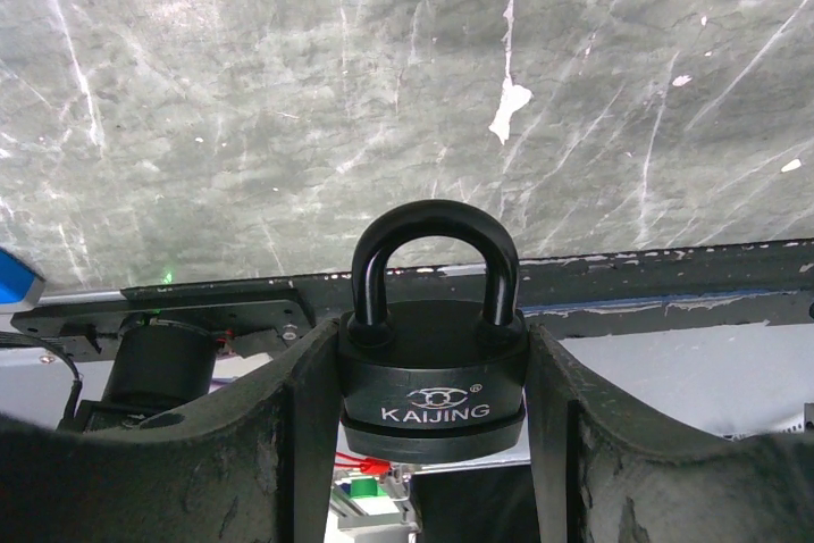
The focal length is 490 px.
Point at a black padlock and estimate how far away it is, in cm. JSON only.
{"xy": [431, 354], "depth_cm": 12.6}
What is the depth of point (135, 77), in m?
0.210
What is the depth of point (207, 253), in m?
0.310
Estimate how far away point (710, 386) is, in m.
0.577
